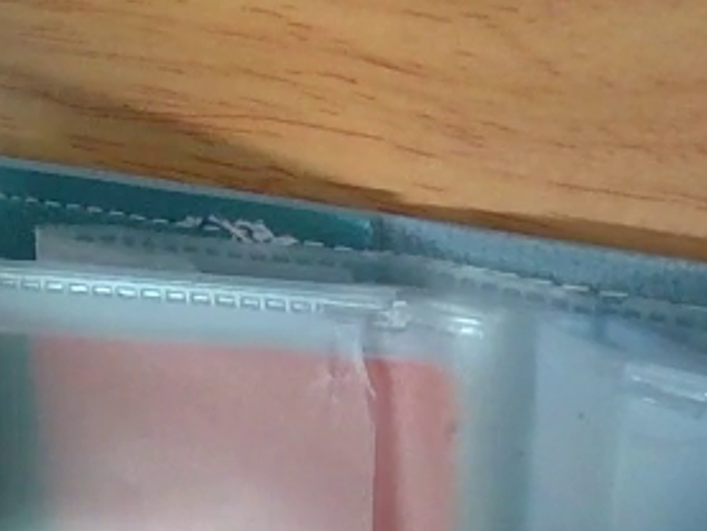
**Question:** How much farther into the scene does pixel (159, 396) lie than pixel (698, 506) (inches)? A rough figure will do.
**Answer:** 1 inch.

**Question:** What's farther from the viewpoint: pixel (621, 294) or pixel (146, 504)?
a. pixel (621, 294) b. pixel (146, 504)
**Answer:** b. pixel (146, 504)

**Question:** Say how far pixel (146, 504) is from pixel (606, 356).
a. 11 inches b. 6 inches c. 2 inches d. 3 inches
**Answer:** c. 2 inches

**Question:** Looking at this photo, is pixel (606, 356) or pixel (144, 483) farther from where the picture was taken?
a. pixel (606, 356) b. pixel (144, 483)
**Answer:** b. pixel (144, 483)

